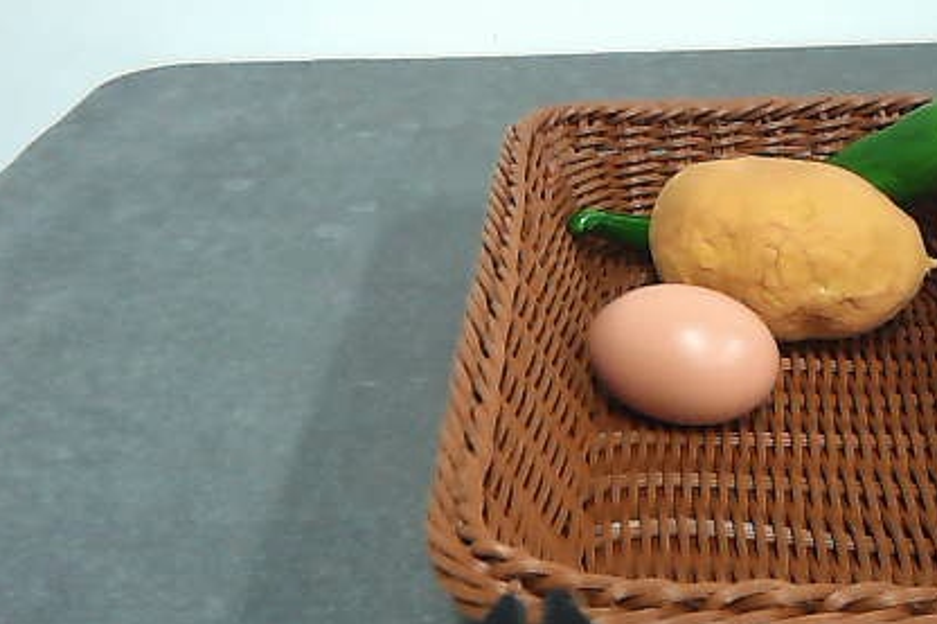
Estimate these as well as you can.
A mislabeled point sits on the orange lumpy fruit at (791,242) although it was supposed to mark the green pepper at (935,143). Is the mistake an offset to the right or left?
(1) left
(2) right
(1) left
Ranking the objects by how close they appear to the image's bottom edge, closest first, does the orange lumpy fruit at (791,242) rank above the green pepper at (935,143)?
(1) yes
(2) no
(1) yes
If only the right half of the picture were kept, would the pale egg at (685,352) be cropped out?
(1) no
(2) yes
(1) no
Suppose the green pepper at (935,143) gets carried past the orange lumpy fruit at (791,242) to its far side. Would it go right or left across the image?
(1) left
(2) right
(1) left
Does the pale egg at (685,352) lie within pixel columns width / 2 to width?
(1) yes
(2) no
(1) yes
